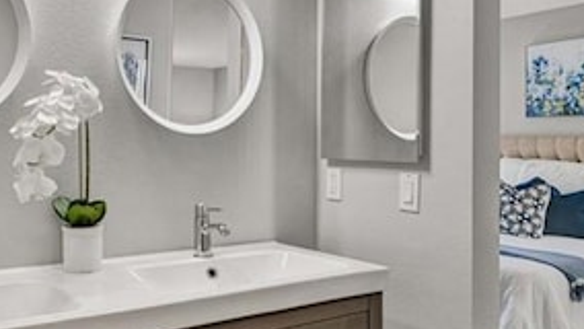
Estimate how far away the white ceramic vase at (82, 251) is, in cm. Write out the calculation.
Endpoints: (82, 227), (82, 273)
Actual size ≈ 12.2 cm
Size in the image = 273 - 227 = 46 px
Focal length ≈ 610 px
Depth = focal length * actual size / size in the image = 610 * 12.2 / 46 = 161.8 cm
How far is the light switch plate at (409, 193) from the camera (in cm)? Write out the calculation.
Endpoints: (409, 172), (409, 212)
Actual size ≈ 12.0 cm
Size in the image = 212 - 172 = 40 px
Depth = focal length * actual size / size in the image = 610 * 12.0 / 40 = 183.0 cm
